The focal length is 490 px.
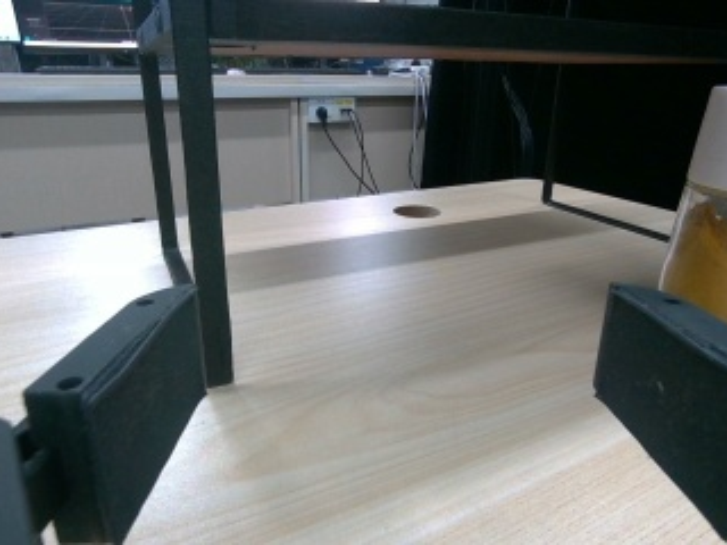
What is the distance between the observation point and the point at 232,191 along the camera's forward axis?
142.9 cm

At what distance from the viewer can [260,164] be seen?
1436 mm

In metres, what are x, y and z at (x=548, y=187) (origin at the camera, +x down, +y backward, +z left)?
(-0.075, -0.436, -0.163)

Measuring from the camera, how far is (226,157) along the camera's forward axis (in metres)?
1.388

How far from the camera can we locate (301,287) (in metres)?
0.249

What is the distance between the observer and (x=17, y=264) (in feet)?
0.868

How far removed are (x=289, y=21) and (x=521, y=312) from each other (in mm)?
155

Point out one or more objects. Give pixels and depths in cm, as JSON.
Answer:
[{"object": "black shelf rack", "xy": [198, 194], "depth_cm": 14.3}]

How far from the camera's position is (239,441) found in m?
0.143

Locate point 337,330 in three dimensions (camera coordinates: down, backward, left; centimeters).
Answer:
(2.4, -20.8, 1.1)

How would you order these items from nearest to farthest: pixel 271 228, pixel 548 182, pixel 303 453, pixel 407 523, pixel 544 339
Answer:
pixel 407 523 < pixel 303 453 < pixel 544 339 < pixel 271 228 < pixel 548 182

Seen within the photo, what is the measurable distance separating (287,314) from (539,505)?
0.425 ft

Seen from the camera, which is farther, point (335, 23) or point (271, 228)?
point (271, 228)

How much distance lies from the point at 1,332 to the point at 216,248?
0.381ft

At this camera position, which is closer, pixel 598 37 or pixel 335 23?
pixel 335 23

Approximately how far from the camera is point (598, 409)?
0.161 m

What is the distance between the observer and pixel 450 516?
121mm

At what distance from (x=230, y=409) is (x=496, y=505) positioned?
0.084 meters
